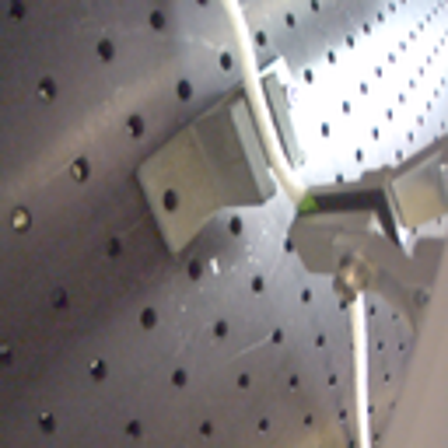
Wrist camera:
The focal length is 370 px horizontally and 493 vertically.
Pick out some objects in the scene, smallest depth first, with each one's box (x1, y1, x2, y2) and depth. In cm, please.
- white cable: [220, 0, 308, 203]; 13.1 cm
- metal angle bracket: [136, 63, 301, 256]; 14.5 cm

